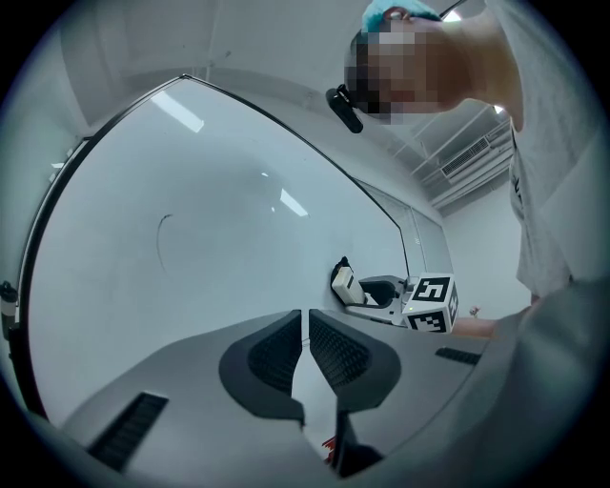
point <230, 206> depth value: 193 millimeters.
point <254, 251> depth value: 201 millimeters.
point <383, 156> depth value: 1773 millimeters.
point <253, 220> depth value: 212 millimeters.
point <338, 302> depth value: 284 millimeters.
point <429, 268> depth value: 1354 millimeters.
